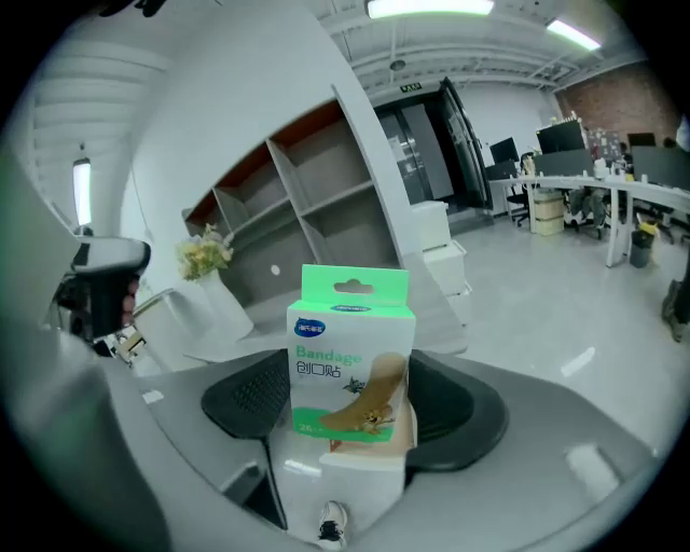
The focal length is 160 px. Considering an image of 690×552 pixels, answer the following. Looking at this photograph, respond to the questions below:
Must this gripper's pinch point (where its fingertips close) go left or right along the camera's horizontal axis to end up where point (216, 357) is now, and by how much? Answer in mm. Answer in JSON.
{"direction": "left", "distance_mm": 410}

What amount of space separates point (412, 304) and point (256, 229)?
66.8cm

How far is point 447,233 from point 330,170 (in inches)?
30.78

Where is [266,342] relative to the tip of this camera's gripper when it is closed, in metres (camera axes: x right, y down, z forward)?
(-0.211, 0.136, 0.287)

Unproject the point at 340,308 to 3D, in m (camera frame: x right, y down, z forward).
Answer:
(-0.004, 0.019, 0.081)

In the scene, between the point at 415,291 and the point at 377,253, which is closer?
the point at 415,291

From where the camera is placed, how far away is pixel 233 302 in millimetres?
466

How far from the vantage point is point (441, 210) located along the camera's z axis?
2.787 feet

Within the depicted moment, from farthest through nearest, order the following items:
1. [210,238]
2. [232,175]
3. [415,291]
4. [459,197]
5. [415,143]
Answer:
[459,197], [415,143], [232,175], [210,238], [415,291]

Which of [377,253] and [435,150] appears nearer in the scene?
[377,253]

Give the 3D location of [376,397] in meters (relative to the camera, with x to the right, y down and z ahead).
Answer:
(0.016, 0.068, 0.075)

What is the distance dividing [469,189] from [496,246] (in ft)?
4.698

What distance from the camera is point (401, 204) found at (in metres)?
0.524

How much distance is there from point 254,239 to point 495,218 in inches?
144.10

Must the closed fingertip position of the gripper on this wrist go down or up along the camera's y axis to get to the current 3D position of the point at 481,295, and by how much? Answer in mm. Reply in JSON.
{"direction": "down", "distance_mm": 142}

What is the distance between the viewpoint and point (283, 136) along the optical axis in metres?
0.416

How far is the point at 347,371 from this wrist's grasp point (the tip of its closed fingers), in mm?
32

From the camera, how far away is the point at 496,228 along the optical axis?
2101 mm

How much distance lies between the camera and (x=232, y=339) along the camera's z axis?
475mm

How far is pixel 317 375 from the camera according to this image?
0.254ft

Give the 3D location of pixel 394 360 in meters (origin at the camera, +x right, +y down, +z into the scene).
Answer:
(0.023, 0.044, 0.074)

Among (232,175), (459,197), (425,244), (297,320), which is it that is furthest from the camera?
(459,197)

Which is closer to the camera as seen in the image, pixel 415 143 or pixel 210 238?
pixel 210 238

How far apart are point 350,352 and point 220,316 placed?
22.35 inches

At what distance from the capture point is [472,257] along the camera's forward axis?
5.428 ft

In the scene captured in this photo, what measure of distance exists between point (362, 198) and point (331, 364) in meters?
0.560

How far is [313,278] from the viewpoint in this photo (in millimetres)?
92
